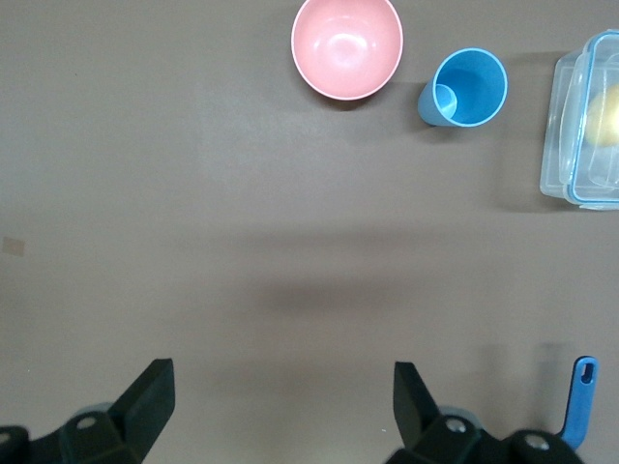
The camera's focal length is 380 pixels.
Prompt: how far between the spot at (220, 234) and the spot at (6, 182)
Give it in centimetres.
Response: 30.7

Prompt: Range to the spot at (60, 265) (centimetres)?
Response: 54.1

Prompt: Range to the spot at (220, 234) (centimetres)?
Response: 53.8

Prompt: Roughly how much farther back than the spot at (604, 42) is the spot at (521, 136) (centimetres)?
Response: 8.7

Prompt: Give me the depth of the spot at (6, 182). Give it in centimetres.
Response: 52.1

